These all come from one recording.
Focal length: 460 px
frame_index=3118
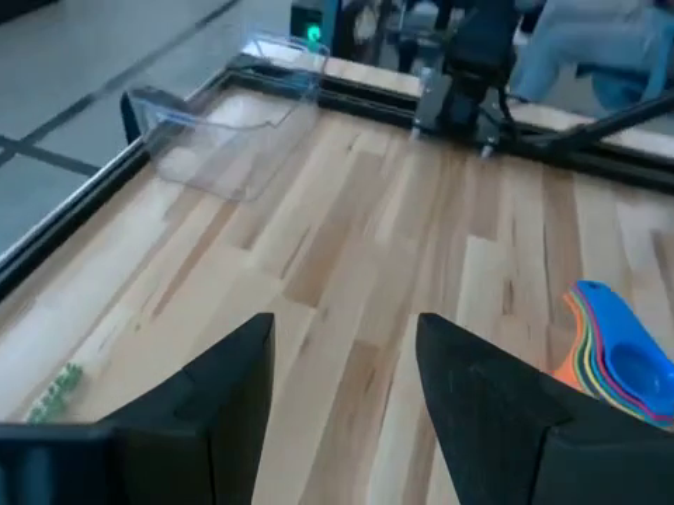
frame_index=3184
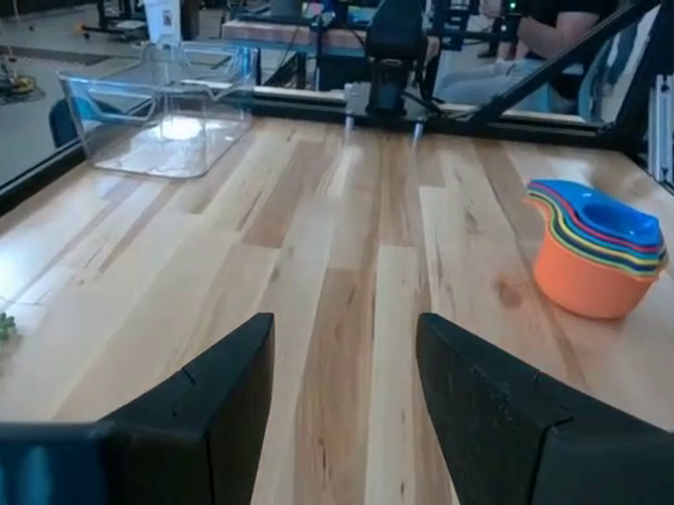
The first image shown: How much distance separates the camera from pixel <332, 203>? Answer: Roughly 0.560m.
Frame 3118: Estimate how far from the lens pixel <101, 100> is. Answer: Pixel <101, 100> sits about 2.205m away.
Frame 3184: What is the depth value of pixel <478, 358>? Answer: Estimated at 0.083m.
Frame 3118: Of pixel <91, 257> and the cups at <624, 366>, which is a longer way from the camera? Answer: Pixel <91, 257> is deeper.
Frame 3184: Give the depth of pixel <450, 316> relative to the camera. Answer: It's about 0.354m away.
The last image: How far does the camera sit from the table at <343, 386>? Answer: Roughly 0.288m from the viewpoint.
